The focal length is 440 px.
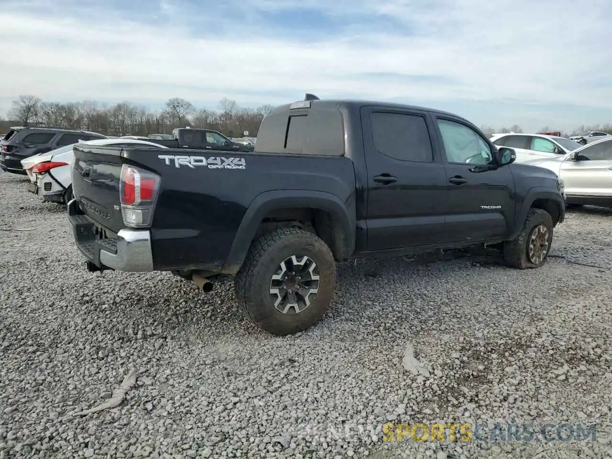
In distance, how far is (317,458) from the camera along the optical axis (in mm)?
2283

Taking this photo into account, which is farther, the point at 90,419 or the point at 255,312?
the point at 255,312

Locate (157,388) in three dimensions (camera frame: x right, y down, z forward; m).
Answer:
(-0.95, 1.02, 2.84)

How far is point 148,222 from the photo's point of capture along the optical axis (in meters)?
2.94

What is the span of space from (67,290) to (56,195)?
4789 mm

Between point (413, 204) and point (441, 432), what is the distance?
2.24 meters

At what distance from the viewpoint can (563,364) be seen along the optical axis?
10.5 feet

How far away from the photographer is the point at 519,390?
9.45 ft

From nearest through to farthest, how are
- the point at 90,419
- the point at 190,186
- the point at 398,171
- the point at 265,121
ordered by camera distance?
the point at 90,419 → the point at 190,186 → the point at 398,171 → the point at 265,121

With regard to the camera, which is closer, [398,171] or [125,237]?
[125,237]

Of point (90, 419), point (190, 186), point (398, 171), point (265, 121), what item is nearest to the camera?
point (90, 419)

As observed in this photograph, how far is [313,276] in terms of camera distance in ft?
11.8

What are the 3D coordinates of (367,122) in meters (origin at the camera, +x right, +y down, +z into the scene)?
(0.56, -0.98, 4.04)

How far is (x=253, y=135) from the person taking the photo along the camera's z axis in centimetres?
4488

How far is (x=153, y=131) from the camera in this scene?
56844mm

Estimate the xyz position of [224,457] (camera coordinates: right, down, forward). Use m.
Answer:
(-0.41, 1.17, 2.27)

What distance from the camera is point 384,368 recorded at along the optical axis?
3.14 m

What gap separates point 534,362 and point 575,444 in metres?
0.87

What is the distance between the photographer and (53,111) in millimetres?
66250

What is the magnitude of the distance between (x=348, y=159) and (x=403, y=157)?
71 centimetres

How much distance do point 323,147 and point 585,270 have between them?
3.80 m

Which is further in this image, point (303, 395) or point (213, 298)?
point (213, 298)

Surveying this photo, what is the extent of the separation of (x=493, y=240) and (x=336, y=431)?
11.5 ft
